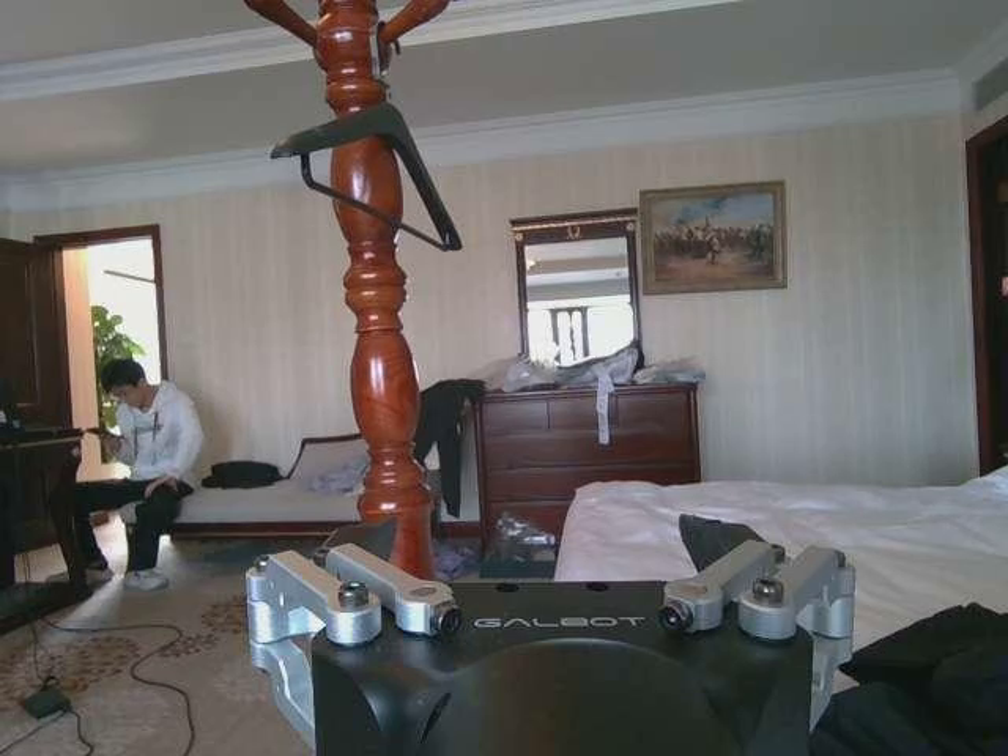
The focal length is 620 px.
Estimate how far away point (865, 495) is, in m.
1.550
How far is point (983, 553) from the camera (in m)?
1.060
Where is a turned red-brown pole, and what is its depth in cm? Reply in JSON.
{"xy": [366, 169], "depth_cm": 69.0}
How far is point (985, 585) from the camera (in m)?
0.901
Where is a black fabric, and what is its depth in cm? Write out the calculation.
Pixel: (240, 473)
Edge pixels: (211, 474), (279, 474)
Span in pixels = 279 - 211 = 68 px
Real span ≈ 40.1 cm
Depth = focal length · real span / span in pixels = 620 · 40.1 / 68 = 365.6 cm
